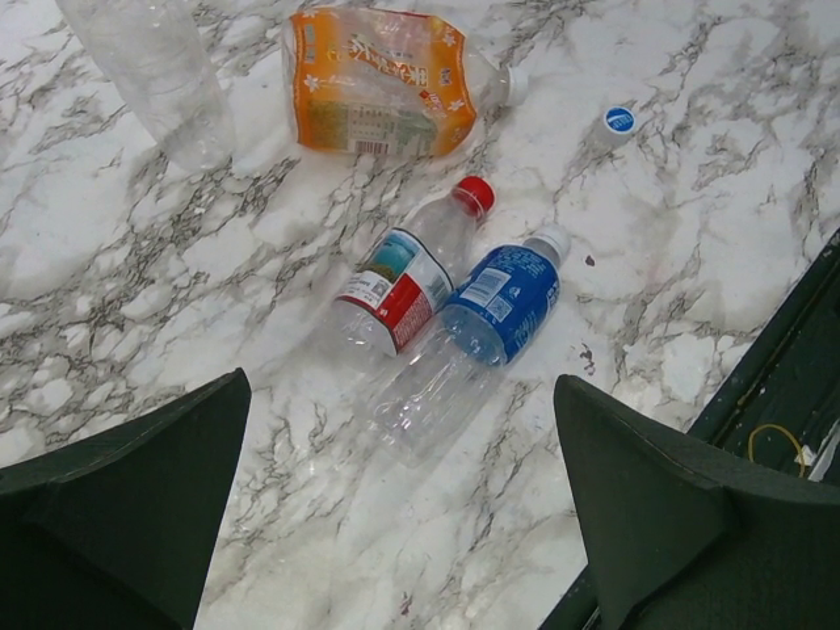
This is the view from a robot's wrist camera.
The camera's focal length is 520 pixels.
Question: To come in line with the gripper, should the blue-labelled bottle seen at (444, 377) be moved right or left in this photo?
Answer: left

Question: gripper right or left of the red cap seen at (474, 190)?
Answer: left

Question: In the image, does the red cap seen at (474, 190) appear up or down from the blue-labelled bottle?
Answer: up

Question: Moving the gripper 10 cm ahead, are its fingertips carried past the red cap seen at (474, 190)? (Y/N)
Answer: N

